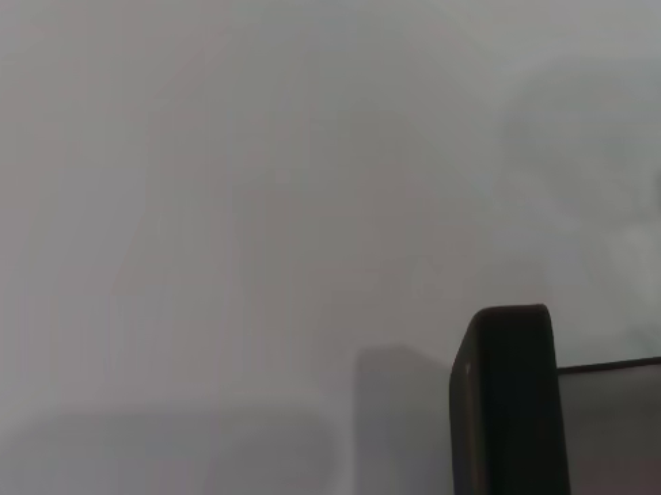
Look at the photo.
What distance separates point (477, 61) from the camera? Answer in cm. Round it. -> I'd estimate 29 cm.
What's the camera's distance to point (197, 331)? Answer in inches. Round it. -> Around 10 in.
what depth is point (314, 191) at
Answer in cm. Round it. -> About 27 cm from the camera.
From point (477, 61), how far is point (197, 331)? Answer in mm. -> Best guess: 132 mm.
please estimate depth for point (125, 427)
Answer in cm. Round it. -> Roughly 25 cm from the viewpoint.
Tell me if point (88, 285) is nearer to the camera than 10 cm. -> No
